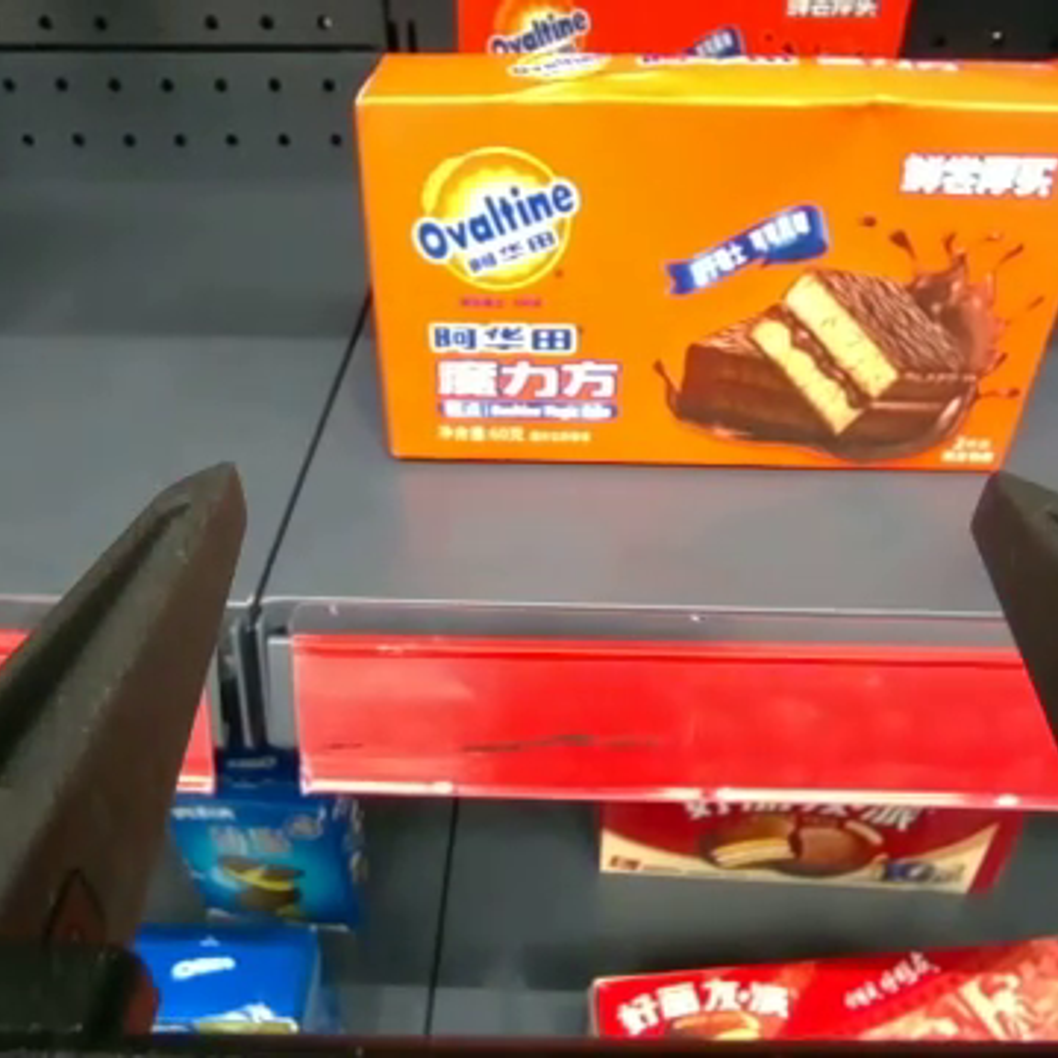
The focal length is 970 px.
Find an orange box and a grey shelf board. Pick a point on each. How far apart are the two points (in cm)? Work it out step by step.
Orange box: at (724, 254), depth ≈ 23.9 cm
Grey shelf board: at (556, 924), depth ≈ 62.9 cm
Gap across the image ≈ 32.9 cm
Depth gap = 62.9 - 23.9 = 39.0 cm
Distance = √(gap across the image² + depth gap²) = √(32.9² + 39.0²) = 51.0 cm
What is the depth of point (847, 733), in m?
0.243
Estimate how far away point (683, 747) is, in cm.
24.5
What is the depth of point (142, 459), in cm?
28.4
